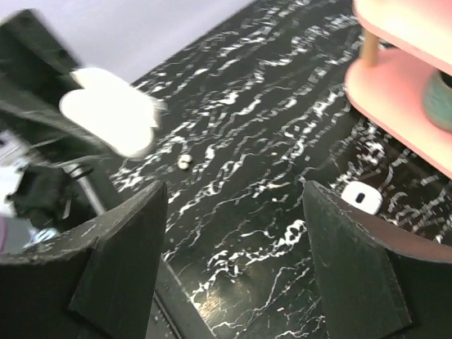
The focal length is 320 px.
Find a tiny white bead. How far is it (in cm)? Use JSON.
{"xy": [185, 159], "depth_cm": 61.2}
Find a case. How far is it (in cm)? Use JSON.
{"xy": [106, 110], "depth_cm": 21.4}
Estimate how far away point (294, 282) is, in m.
0.45
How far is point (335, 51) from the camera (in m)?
0.70
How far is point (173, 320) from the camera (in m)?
0.46
